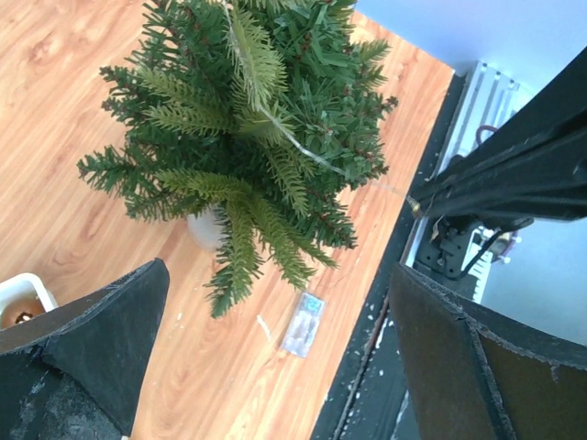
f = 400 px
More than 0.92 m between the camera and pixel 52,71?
no
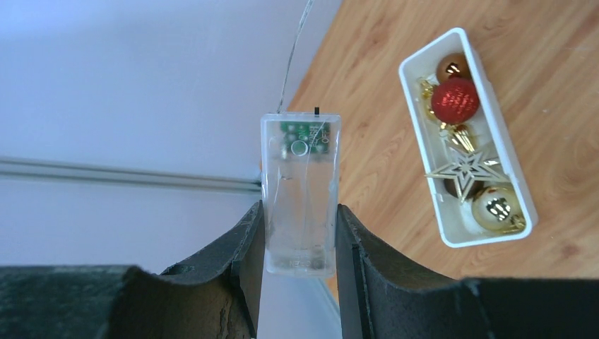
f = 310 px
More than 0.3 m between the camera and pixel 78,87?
yes
